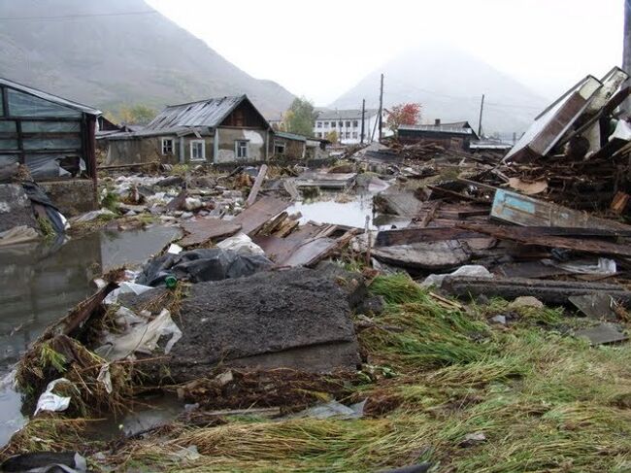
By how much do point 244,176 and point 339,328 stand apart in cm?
1598

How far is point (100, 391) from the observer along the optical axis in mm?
3322

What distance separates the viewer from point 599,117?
8.93m

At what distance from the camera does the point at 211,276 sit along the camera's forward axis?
5406 millimetres

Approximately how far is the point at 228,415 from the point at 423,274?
440 centimetres

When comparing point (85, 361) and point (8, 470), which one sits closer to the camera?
point (8, 470)

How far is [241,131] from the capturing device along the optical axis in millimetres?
30125

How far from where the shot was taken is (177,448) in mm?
2705

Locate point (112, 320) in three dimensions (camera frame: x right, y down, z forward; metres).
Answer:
(-1.72, 0.71, 3.90)

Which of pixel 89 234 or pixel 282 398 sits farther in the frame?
pixel 89 234

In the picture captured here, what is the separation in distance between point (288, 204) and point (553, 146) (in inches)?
211

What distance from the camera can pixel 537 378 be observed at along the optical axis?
3.38 m

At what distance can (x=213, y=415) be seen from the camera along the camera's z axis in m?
3.16

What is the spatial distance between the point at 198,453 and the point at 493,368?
224cm

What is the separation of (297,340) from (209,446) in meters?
1.20

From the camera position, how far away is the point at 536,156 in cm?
920

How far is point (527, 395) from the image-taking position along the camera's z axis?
3.02m

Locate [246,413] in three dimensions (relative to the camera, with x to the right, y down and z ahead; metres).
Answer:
(-0.48, 1.22, 3.19)

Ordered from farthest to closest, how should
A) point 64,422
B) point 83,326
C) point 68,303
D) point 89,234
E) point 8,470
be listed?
point 89,234 > point 68,303 > point 83,326 > point 64,422 > point 8,470

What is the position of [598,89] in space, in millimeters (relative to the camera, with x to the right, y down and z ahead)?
(5800, -3004, 9453)

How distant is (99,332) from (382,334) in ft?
8.01

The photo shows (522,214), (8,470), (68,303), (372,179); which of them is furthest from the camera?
(372,179)

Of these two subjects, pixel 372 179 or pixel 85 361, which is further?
pixel 372 179
